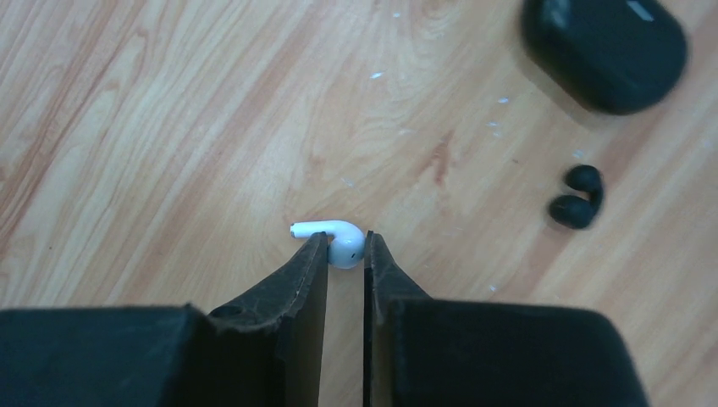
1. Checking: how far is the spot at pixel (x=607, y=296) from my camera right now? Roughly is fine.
7in
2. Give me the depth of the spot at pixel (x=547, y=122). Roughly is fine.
6in
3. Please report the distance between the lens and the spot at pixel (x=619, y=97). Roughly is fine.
5in
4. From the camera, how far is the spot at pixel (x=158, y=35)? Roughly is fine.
6in
